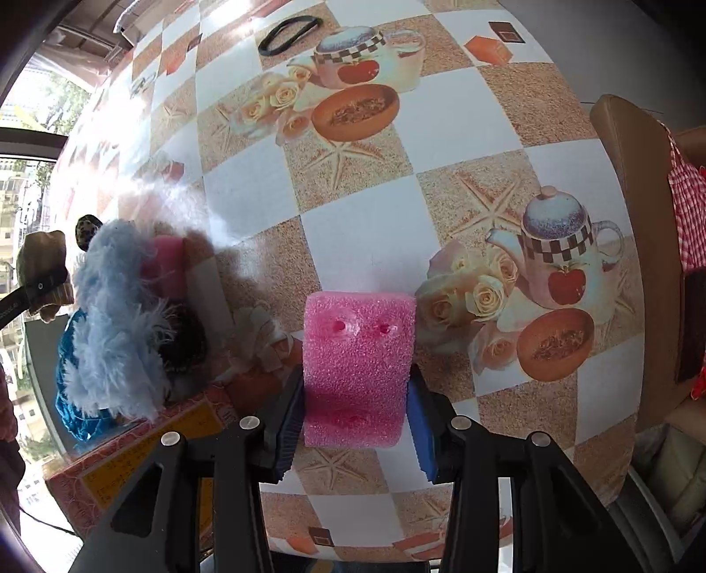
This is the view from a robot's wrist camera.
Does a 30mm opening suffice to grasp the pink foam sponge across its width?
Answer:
No
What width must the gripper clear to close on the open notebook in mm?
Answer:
No open notebook in view
